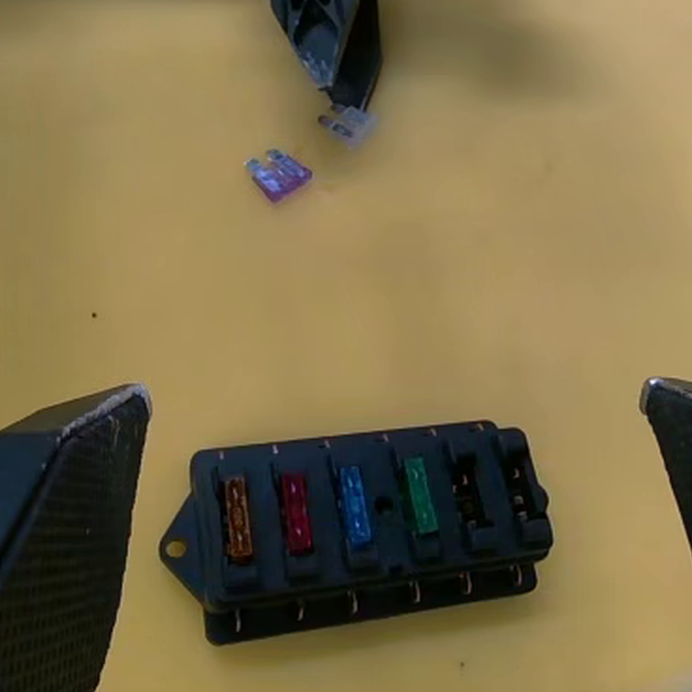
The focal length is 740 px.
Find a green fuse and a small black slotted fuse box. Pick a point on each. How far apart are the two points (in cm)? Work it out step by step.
Green fuse: at (414, 467), depth ≈ 18.8 cm
Small black slotted fuse box: at (318, 533), depth ≈ 17.9 cm
Gap in the image plane ≈ 2.8 cm
Depth gap = 18.8 − 17.9 = 0.9 cm
Straight-line distance = √(gap in the image plane² + depth gap²) = √(2.8² + 0.9²) = 2.9 cm
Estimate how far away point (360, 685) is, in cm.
19.1
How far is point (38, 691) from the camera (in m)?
0.07
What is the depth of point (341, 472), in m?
0.18
